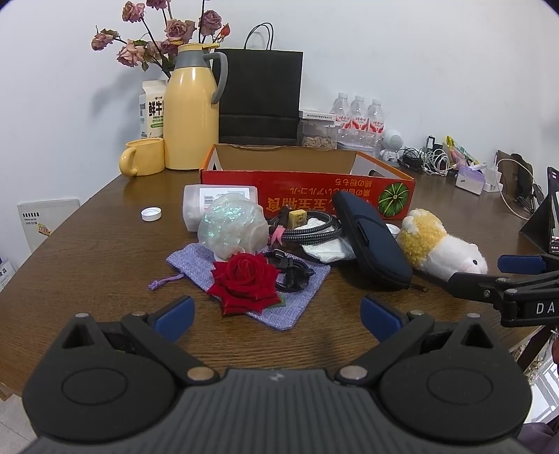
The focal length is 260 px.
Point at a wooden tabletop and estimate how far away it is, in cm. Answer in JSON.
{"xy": [87, 265], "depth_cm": 23.9}
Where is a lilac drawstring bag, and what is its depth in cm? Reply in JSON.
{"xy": [300, 293], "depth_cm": 22.8}
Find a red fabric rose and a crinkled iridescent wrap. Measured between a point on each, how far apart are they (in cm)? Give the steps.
Red fabric rose: pixel (246, 279), depth ≈ 19.7 cm
Crinkled iridescent wrap: pixel (230, 227), depth ≈ 22.3 cm
Offset in the image plane ≈ 4.4 cm
Depth offset = 22.3 - 19.7 = 2.6 cm
Straight-line distance = √(offset in the image plane² + depth offset²) = √(4.4² + 2.6²) = 5.1 cm
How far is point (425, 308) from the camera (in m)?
0.219
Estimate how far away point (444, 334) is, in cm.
7.8
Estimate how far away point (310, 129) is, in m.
0.700
